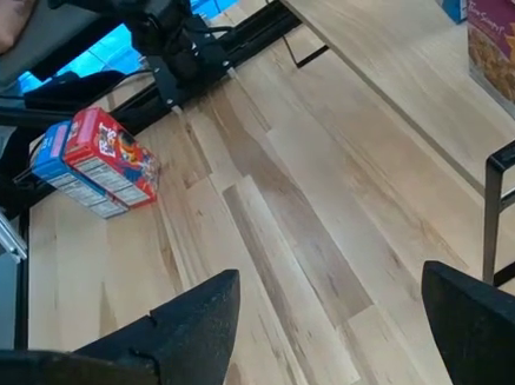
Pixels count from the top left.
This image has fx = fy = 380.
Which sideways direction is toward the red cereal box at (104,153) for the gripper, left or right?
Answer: Left
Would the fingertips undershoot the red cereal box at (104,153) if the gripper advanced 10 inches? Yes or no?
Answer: Yes
